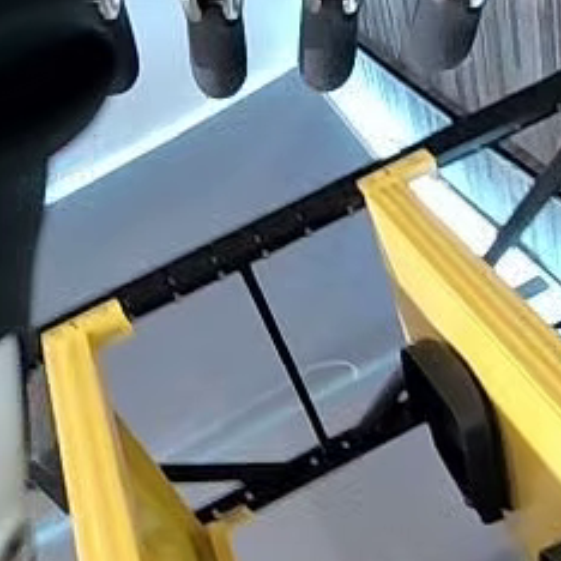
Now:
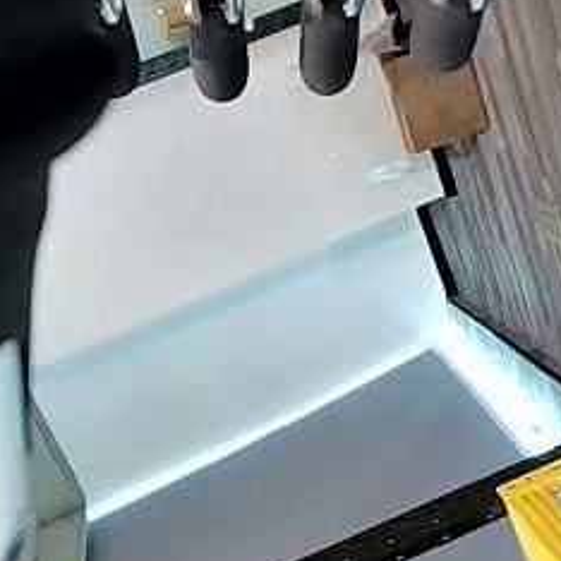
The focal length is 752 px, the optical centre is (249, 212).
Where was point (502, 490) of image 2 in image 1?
[361, 183]
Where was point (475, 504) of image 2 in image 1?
[336, 199]
